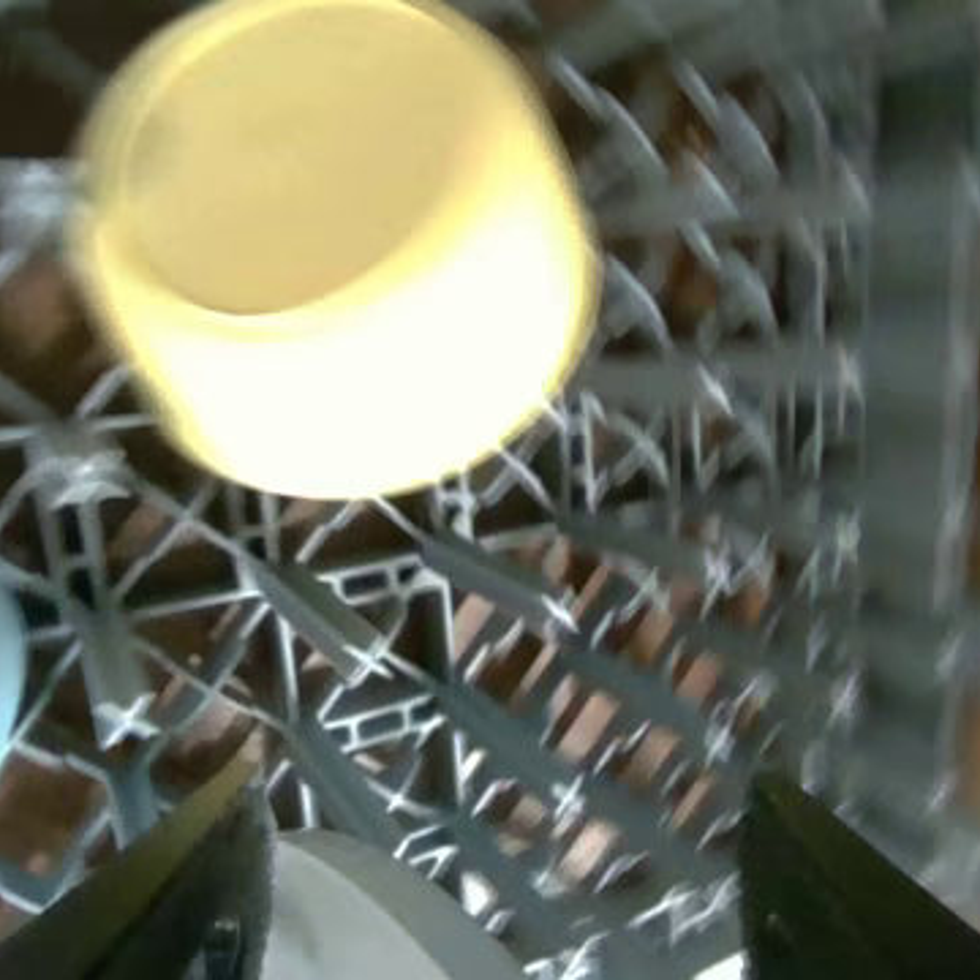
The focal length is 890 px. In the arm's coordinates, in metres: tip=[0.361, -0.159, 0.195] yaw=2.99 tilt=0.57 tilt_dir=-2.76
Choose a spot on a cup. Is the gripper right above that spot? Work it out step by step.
Cup: at (338, 257)
Spot straight below the gripper: (184, 527)
Offset right in the image ≈ 0.015 m
Offset up in the image ≈ 0.067 m
Image right, in the arm's axes = (cos(yaw), sin(yaw)) = (cos(2.99), sin(2.99)) = (-0.989, 0.151)
Image up, in the arm's axes = (-sin(yaw), cos(yaw)) = (-0.151, -0.989)
Move = offset right × image right + offset up × image up = 0.015 × (-0.989, 0.151) + 0.067 × (-0.151, -0.989) = (-0.025, -0.064) m
New position = tip + move = (0.361, -0.159) + (-0.025, -0.064) = (0.336, -0.223) m
Length of the move = √((-0.025)² + (-0.064)²) = 0.069 m
Lined up (within 0.02 m)? 0.069 ≥ 0.02, so no
